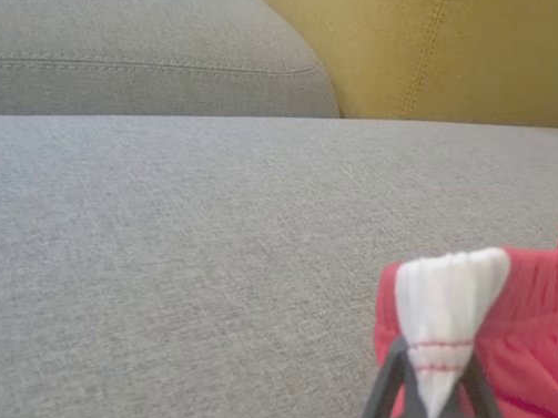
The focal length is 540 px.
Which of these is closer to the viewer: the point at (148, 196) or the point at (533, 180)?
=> The point at (148, 196).
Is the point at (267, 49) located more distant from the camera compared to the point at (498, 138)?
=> Yep.
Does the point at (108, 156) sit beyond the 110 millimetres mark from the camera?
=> Yep.
